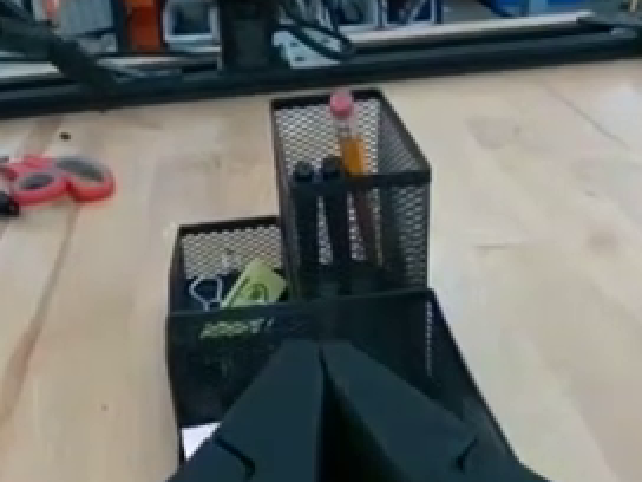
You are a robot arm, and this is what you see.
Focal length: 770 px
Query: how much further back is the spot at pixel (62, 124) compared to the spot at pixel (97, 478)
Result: About 34.8 cm.
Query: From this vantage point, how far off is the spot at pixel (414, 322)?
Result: About 29.4 cm.
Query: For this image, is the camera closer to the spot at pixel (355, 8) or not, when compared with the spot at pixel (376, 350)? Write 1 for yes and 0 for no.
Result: 0
